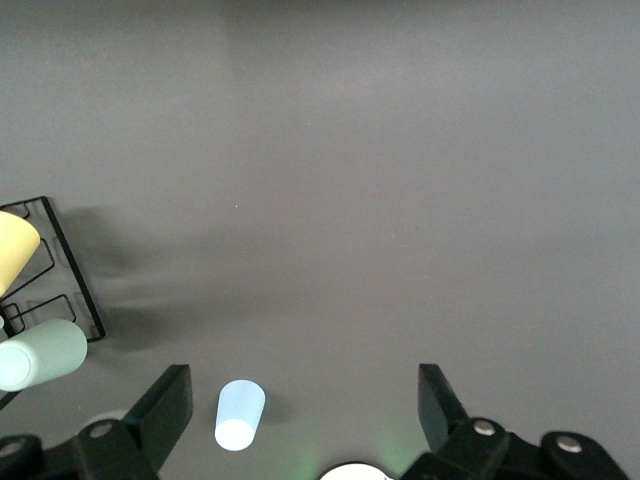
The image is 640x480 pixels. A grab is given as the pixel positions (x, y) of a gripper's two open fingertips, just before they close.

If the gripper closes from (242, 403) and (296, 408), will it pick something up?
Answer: No

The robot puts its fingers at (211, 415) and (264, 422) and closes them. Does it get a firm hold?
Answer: Yes

